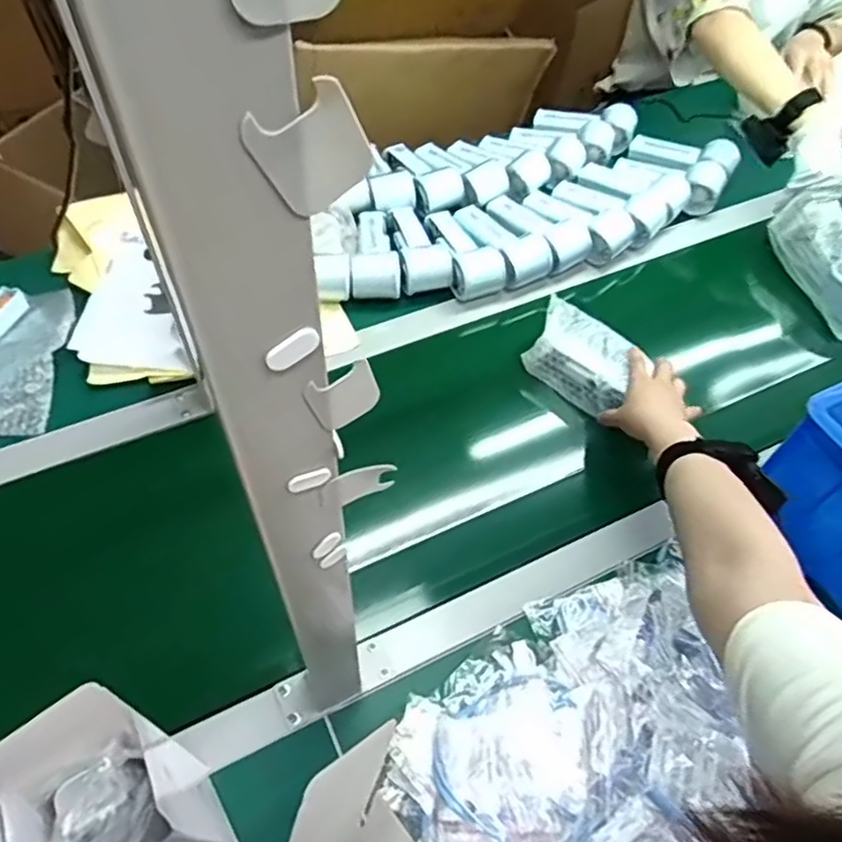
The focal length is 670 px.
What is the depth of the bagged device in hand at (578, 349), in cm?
77.1
